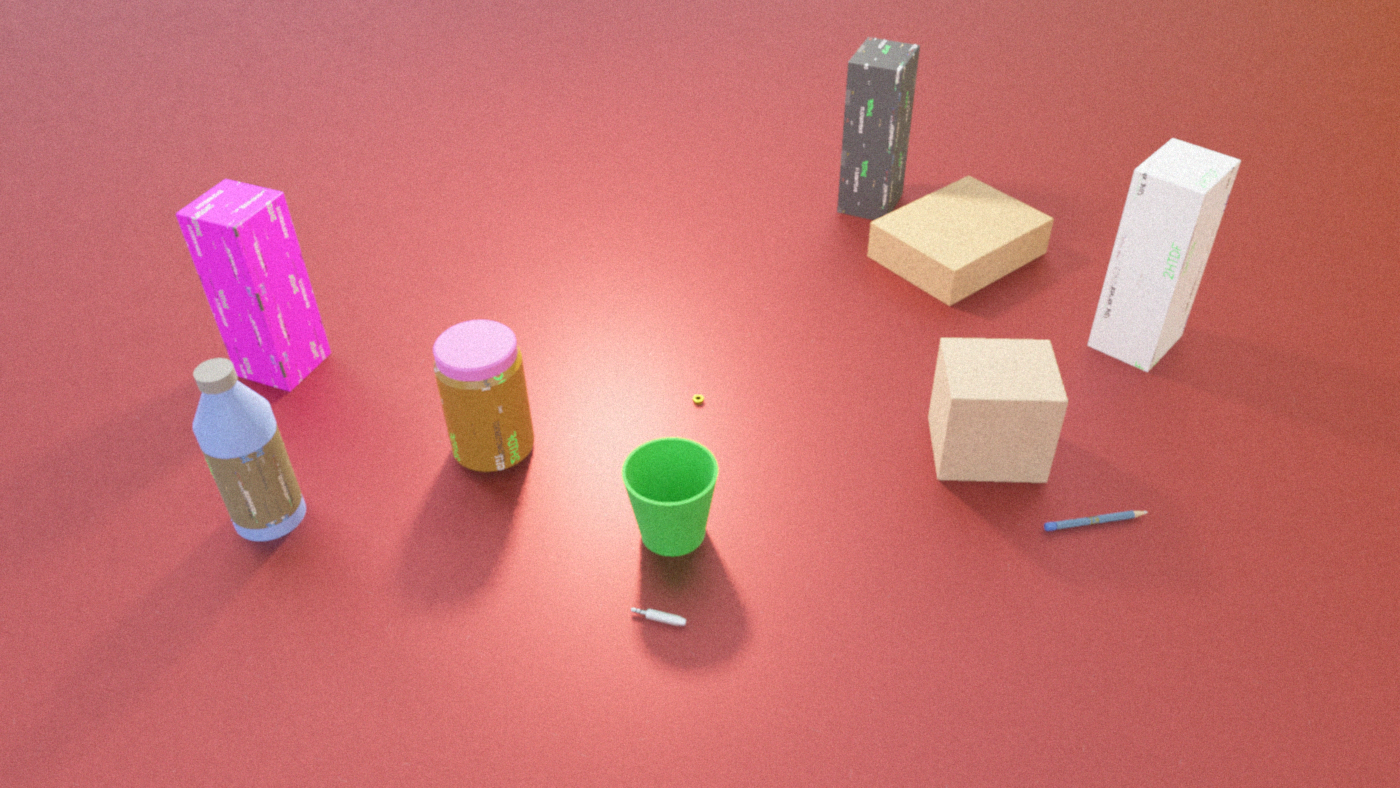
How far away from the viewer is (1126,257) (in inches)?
42.23

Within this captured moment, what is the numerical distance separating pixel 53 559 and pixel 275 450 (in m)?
0.225

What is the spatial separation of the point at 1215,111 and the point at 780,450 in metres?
0.930

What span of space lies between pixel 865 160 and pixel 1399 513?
65.4 centimetres

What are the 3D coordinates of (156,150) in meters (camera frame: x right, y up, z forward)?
(-0.741, 0.332, 1.511)

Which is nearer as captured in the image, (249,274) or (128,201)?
(249,274)

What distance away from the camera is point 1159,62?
1668mm

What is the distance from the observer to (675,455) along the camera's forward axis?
0.957 metres

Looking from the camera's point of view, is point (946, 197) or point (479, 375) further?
point (946, 197)

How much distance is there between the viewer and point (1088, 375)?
1.120 metres

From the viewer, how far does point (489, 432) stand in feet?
3.251

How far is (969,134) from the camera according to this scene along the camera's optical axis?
4.946ft

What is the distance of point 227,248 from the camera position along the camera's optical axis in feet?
3.335

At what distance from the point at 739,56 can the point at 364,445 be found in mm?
944

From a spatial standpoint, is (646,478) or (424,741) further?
(646,478)

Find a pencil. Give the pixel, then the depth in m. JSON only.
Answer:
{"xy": [1092, 520], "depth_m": 0.963}

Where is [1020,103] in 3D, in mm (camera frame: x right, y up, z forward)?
(455, 412, 1574)

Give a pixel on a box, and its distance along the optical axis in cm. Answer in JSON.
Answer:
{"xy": [996, 410], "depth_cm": 95.3}

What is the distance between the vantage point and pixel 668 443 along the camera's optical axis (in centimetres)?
95.0
